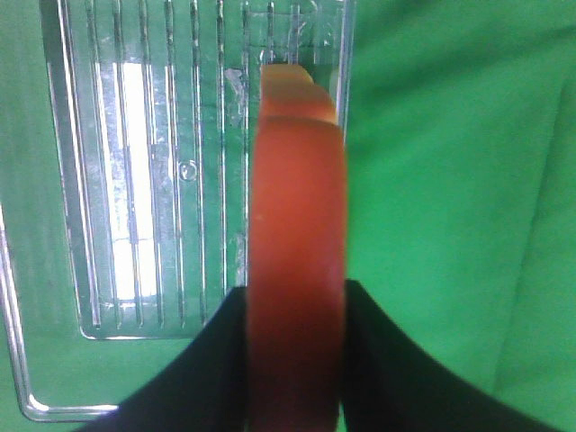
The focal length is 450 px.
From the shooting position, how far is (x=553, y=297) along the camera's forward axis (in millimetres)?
250

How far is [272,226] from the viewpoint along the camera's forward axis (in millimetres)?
81

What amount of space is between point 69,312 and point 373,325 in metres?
0.197

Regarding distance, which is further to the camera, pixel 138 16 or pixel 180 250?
pixel 180 250

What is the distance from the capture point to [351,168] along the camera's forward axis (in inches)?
8.69

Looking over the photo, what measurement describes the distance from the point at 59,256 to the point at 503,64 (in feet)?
0.761

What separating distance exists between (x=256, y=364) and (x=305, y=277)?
0.020m

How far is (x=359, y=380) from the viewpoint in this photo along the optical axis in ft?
0.285

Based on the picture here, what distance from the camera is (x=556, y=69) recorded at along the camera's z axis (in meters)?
0.212

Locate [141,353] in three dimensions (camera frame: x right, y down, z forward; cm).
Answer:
(-7.9, 8.3, 24.6)

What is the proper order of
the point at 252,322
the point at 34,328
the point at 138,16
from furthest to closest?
the point at 34,328 → the point at 138,16 → the point at 252,322

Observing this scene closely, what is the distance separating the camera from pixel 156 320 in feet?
0.788

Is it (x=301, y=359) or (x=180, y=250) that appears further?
(x=180, y=250)

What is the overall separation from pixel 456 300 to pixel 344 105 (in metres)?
0.124

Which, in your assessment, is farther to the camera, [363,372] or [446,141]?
[446,141]

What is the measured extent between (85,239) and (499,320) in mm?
224

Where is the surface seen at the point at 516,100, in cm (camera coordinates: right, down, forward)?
(10.8, -4.7, 21.5)

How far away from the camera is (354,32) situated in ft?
0.661

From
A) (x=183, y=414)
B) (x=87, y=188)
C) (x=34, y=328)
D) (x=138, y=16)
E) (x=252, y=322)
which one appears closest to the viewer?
(x=183, y=414)

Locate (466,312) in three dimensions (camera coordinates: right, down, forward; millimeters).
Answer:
(98, 62, 250)

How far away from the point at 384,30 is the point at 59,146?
0.157m

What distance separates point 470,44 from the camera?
206 mm

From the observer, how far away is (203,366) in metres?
0.079
